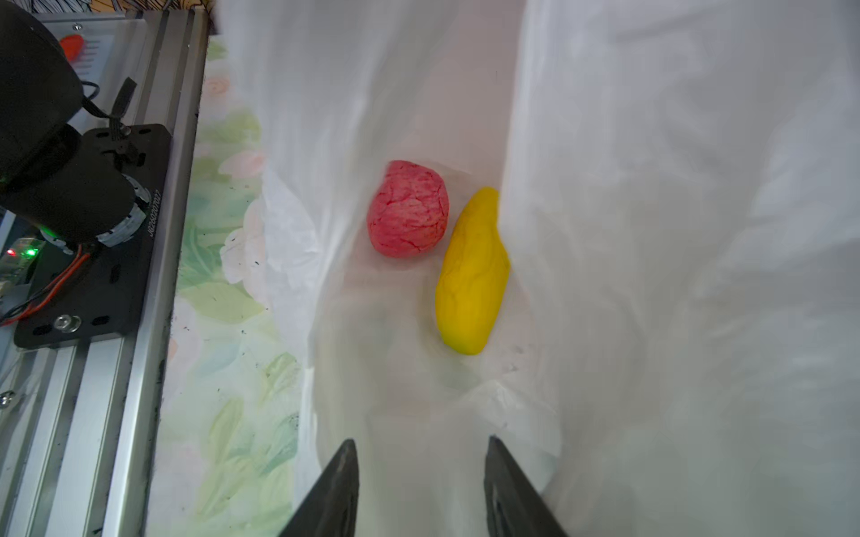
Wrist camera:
**Question:** Before I do anything, I need to know how wide the pink fruit at column 408, row 208 is. I need it in centimetres. Number only.
**Answer:** 5.9

**Question:** Could you estimate how far the pink fruit at column 408, row 208 is from the camera, in centimetres? Number only.
**Answer:** 21.8

**Question:** I'm wondering how far the long yellow fruit at column 471, row 275 is from the metal rail at column 116, row 372. I need it in centimetres. Number only.
**Answer:** 25.6

**Question:** What's the depth of the metal rail in this frame, in centimetres? Number only.
**Answer:** 20.9

